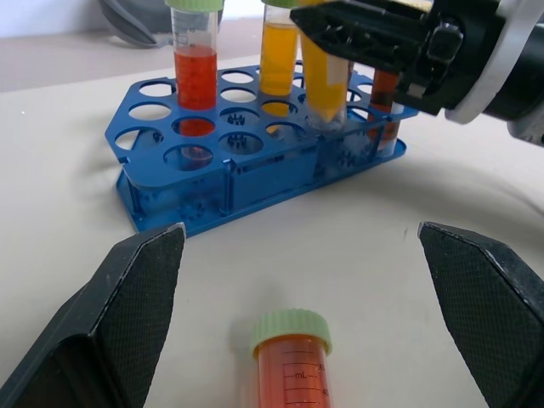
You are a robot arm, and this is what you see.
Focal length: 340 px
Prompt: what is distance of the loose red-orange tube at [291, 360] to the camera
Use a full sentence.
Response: Measured from the camera, the loose red-orange tube at [291, 360] is 127 mm away.

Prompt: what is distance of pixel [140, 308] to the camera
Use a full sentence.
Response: Measured from the camera, pixel [140, 308] is 70 mm away.

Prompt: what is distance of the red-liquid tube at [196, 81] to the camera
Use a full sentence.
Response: Measured from the camera, the red-liquid tube at [196, 81] is 224 mm away.

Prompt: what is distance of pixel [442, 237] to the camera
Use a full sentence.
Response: Measured from the camera, pixel [442, 237] is 89 mm away.

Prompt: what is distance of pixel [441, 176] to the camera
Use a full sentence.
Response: Measured from the camera, pixel [441, 176] is 283 mm away.

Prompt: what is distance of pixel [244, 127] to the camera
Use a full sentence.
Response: Measured from the camera, pixel [244, 127] is 223 mm away.

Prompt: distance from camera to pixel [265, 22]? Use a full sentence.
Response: The distance between the lens and pixel [265, 22] is 238 mm.

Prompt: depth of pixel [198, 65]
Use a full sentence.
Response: The distance between the lens and pixel [198, 65] is 219 mm.

